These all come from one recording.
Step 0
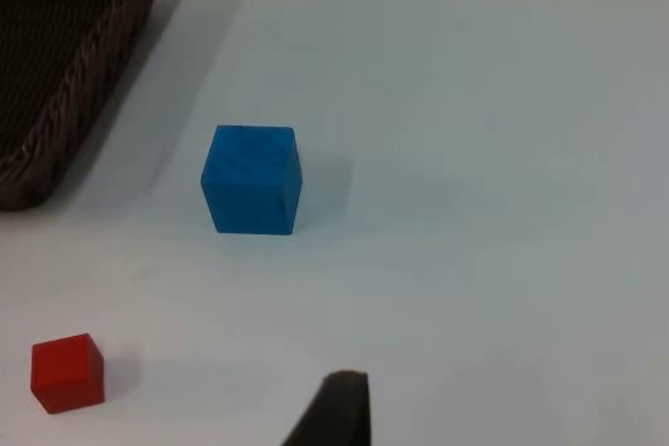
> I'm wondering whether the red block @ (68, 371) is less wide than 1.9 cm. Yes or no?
no
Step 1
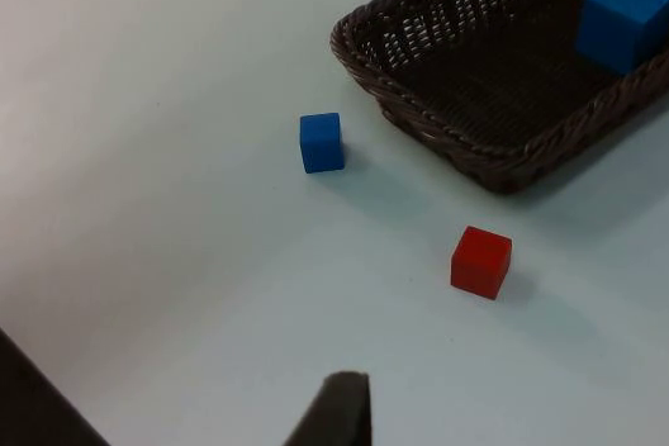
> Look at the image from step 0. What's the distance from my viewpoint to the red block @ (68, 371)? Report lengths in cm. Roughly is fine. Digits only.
40
